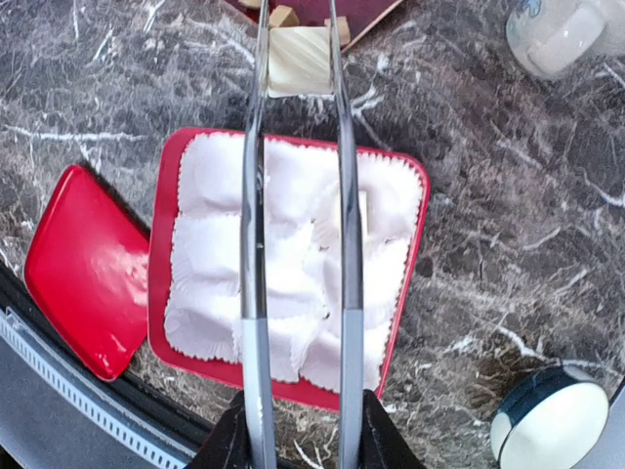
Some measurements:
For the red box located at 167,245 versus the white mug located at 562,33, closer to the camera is the white mug.
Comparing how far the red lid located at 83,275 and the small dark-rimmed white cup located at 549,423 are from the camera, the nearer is the small dark-rimmed white cup.
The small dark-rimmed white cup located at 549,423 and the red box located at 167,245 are 0.340m apart.
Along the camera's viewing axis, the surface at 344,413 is 0.067m out.
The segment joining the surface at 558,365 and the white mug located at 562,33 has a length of 0.284m.
